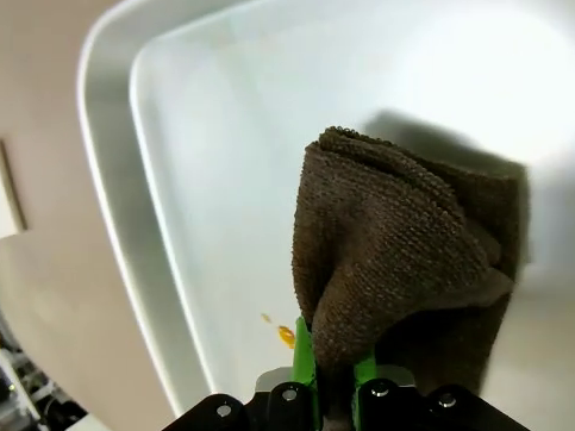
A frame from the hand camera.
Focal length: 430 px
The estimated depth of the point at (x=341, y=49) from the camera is 13.9 centimetres.
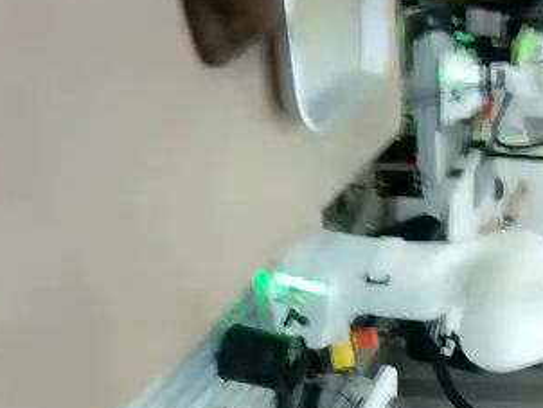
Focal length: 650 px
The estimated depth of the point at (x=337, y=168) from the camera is 78.3 centimetres.
